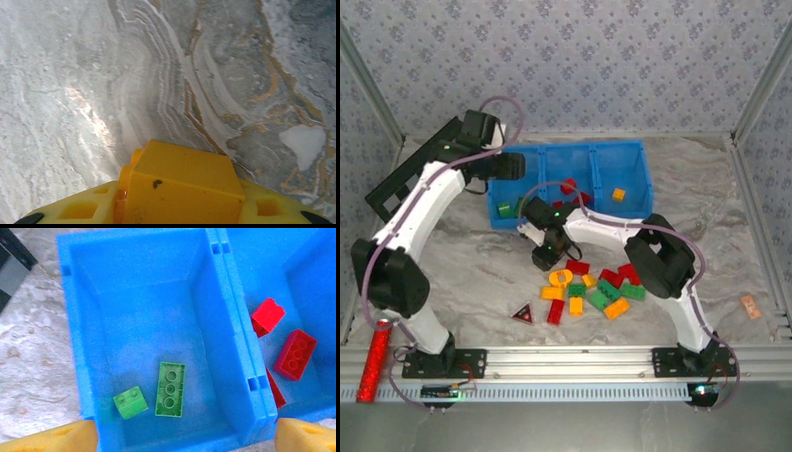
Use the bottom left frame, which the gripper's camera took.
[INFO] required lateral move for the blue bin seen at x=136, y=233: left
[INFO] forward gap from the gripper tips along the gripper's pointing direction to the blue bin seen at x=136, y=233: 18.3 cm
